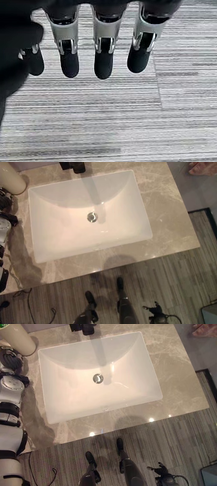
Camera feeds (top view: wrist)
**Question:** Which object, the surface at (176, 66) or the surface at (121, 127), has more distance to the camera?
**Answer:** The surface at (176, 66)

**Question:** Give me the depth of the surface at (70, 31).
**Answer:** 15.2 centimetres

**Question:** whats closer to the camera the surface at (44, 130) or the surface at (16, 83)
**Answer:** The surface at (16, 83)

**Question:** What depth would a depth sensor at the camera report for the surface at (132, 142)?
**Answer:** 62.7 centimetres

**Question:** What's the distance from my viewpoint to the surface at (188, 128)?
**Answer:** 67.2 centimetres

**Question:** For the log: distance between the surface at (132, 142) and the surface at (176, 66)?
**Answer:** 28.2 centimetres

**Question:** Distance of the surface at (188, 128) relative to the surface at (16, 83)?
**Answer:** 66.3 centimetres

